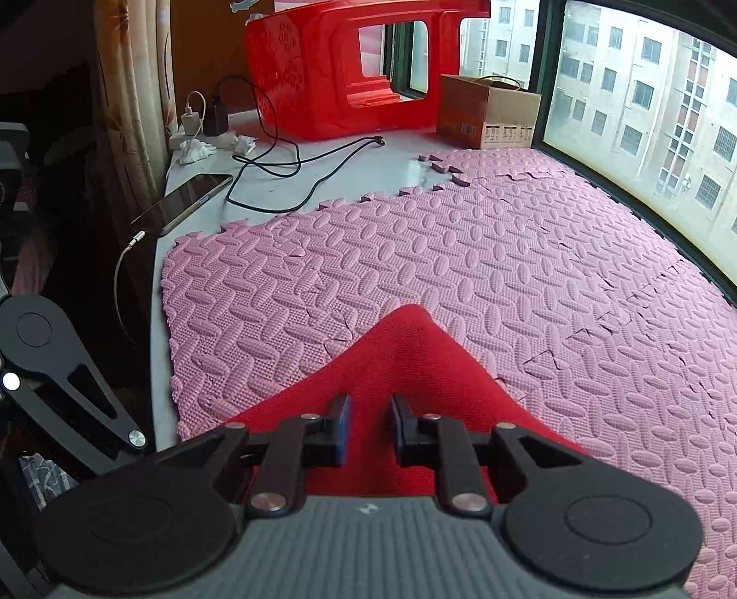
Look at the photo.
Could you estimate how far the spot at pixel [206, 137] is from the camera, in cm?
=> About 57.1 cm
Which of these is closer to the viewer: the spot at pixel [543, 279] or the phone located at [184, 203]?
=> The spot at pixel [543, 279]
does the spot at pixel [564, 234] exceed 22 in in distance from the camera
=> No
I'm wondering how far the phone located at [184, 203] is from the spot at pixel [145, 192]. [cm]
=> About 31.1 cm
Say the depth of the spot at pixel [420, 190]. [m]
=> About 0.433 m
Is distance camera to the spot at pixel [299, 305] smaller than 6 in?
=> No
